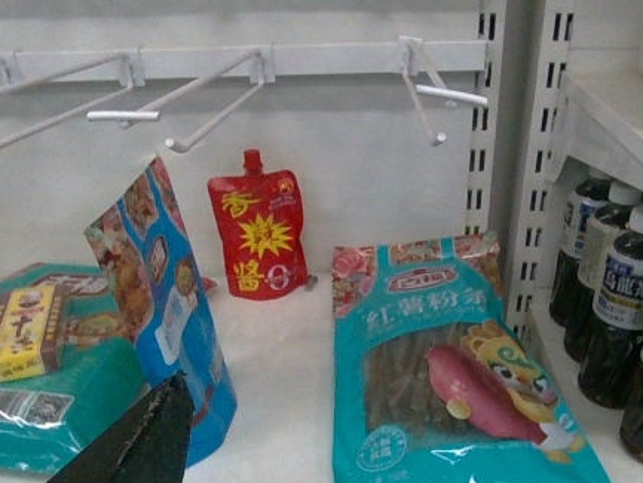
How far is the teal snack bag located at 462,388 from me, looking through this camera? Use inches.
19.1 inches
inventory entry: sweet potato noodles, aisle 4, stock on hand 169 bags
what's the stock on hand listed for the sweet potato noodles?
the entry lists 169 bags on hand.
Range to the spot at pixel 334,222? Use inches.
29.0 inches
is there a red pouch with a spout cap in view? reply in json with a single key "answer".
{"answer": "yes"}
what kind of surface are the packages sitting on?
a white store-style shelf
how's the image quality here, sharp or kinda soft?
it's a bit soft and grainy, but the main items are still easy to make out.
